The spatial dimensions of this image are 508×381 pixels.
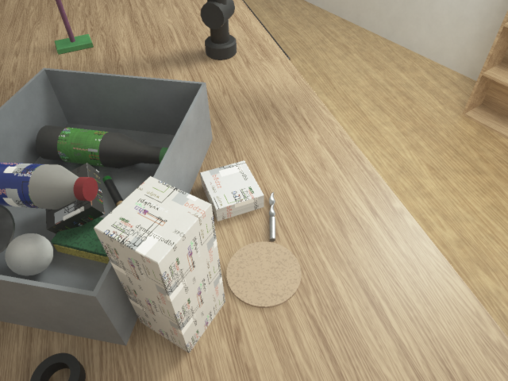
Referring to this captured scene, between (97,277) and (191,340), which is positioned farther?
(97,277)

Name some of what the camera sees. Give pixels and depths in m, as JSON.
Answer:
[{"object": "marker", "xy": [113, 190], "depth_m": 0.635}, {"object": "ball", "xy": [28, 254], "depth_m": 0.510}]

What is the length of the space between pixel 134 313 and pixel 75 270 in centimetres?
12.4

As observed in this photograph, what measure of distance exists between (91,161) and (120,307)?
30.7cm

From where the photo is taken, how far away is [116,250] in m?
0.37

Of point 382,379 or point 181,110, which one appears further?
point 181,110

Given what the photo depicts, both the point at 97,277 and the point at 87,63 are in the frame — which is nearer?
the point at 97,277

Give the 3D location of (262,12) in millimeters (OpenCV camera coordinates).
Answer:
(70, -1498, 3327)

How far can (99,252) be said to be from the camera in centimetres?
53.8

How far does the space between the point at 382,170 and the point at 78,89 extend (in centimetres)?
159.5

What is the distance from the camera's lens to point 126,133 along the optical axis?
0.76m

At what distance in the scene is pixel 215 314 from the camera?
50.0 centimetres

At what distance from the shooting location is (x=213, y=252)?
423 millimetres

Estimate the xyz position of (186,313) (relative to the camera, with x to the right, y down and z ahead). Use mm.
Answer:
(-71, 131, 421)

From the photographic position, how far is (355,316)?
499 mm

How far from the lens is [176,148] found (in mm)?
564

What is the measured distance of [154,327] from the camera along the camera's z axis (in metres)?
0.48

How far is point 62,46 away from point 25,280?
774mm
